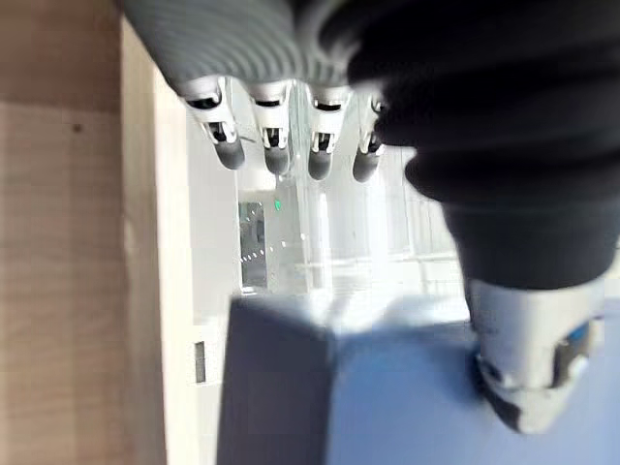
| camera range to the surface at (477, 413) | 8 cm |
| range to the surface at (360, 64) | 5 cm |
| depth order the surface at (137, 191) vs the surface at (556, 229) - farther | the surface at (137, 191) |
